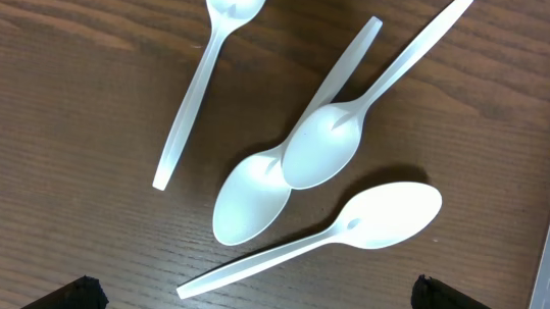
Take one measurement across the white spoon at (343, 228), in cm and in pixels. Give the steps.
True span ≈ 15.7 cm
Edge pixels: (193, 279), (441, 196)
Span in pixels = sqrt((441 - 193)^2 + (279 - 196)^2) = 262 px
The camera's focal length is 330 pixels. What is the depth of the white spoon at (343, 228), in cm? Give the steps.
Distance from the camera = focal length * true span / span in pixels = 330 * 15.7 / 262 = 19.8 cm
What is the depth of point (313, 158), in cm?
19.6
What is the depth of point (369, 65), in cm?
20.7
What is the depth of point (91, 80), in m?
0.205
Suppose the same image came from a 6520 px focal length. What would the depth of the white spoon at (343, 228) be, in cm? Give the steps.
Distance from the camera = focal length * true span / span in pixels = 6520 * 15.7 / 262 = 390.7 cm
